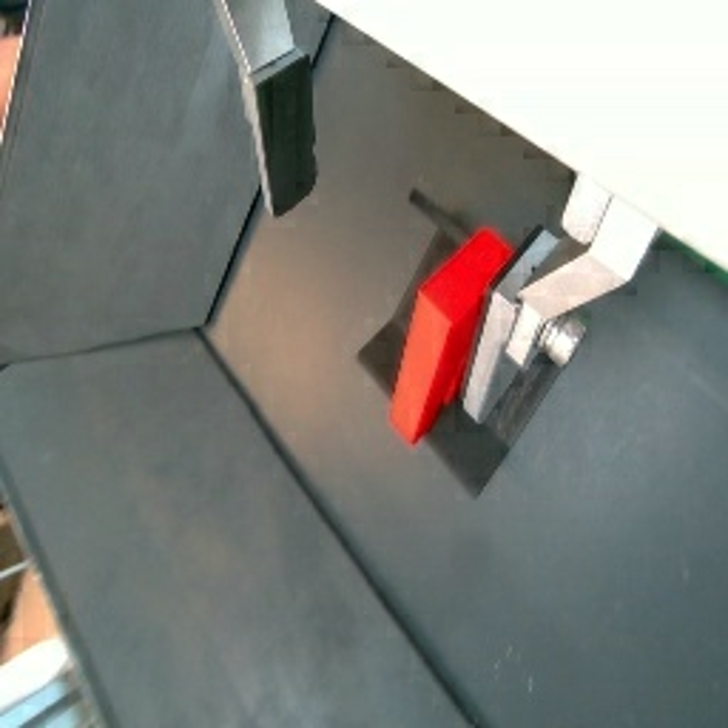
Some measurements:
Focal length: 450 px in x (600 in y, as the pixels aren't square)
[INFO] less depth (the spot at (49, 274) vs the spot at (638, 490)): The spot at (638, 490)
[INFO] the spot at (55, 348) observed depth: 46.6 cm
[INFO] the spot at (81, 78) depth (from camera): 37.6 cm
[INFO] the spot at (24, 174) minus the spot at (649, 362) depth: 11.4 cm
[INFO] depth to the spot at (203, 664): 35.5 cm
